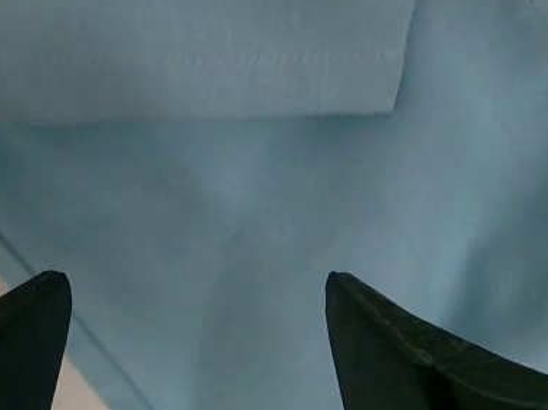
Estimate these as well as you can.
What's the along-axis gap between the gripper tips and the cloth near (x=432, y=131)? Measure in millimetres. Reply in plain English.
It's 64mm.

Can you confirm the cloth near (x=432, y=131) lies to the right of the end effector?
yep

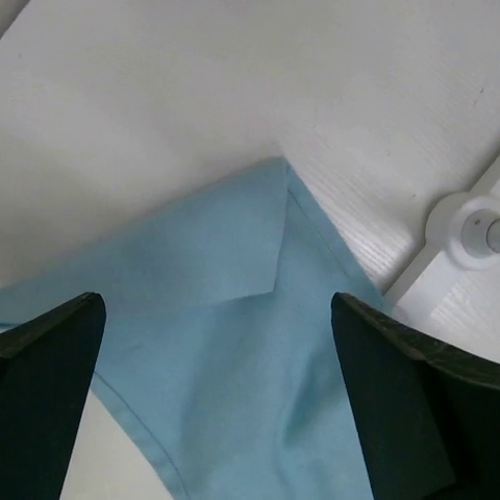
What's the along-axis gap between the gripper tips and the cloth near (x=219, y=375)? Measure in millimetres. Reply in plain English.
It's 44mm.

